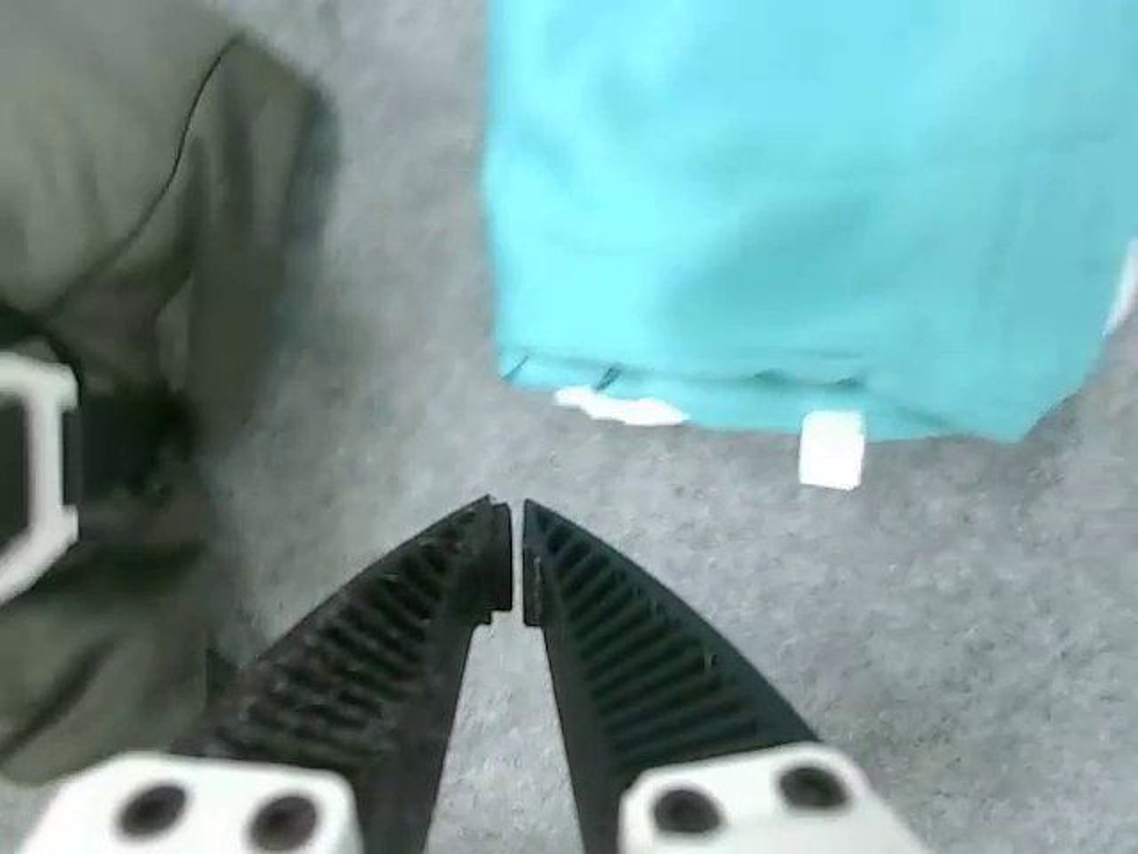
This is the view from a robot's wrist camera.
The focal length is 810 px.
Between the small white tag seen at <831, 454> and the teal shirt seen at <769, 212>, how far is it in metres?
They're about 0.063 metres apart.
need width of the small white tag seen at <831, 454>
(in metres)
The small white tag seen at <831, 454>: about 0.016 metres.
